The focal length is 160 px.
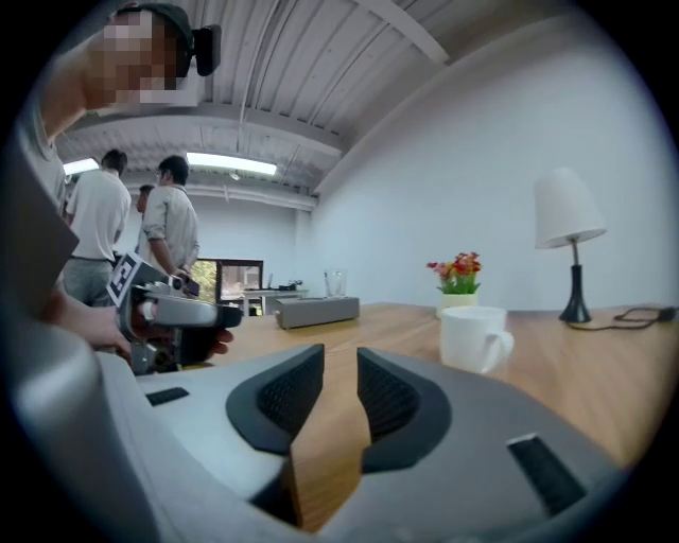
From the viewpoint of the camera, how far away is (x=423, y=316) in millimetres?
485

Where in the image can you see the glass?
(335, 281)

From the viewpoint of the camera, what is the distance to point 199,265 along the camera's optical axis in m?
2.61

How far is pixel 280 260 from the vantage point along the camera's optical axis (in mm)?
3417

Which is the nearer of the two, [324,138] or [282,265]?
[324,138]

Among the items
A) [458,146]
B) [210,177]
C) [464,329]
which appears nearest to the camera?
[464,329]

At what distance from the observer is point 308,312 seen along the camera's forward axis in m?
0.42

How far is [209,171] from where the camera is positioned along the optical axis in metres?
2.32

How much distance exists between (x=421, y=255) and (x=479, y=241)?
0.45 meters

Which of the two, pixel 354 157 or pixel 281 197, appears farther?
pixel 281 197

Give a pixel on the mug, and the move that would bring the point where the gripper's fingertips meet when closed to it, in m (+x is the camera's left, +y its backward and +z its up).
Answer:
(473, 337), offset (-0.148, -0.025, -0.021)

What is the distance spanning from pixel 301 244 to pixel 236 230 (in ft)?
4.73

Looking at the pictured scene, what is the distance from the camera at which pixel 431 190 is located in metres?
1.11

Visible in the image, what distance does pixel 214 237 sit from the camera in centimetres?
274.9

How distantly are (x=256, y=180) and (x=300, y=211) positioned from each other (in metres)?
1.17

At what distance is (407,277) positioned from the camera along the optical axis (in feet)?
4.30

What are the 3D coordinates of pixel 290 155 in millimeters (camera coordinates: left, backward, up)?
(890, -2440, 2014)

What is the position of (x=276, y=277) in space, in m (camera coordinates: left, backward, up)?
(1.396, -3.361, -0.203)

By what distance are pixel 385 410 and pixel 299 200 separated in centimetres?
342.4
